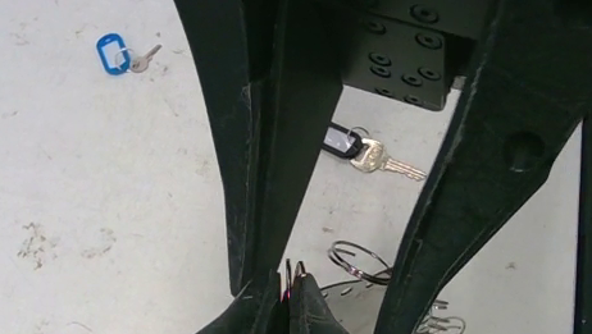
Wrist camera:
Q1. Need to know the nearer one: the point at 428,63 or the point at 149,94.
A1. the point at 428,63

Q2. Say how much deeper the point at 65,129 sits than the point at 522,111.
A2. approximately 33.2 centimeters

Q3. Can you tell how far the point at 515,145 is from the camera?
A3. approximately 10.9 centimeters

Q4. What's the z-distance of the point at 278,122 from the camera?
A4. approximately 13.9 centimeters

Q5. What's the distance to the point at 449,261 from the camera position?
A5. approximately 12.9 centimeters

